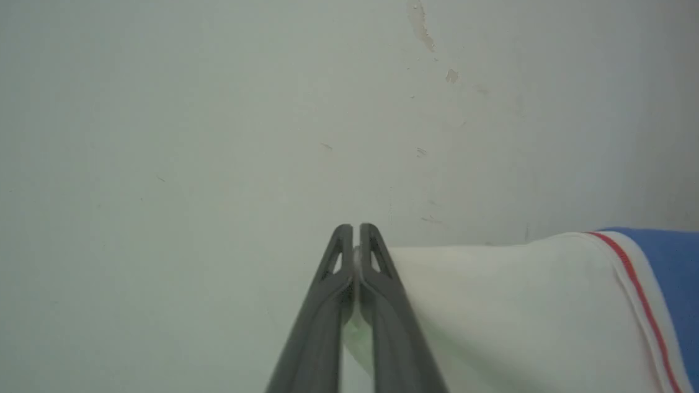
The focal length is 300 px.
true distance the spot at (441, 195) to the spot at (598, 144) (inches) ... 10.5
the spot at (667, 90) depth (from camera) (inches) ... 17.5
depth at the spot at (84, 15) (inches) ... 13.0
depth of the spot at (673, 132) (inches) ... 18.0
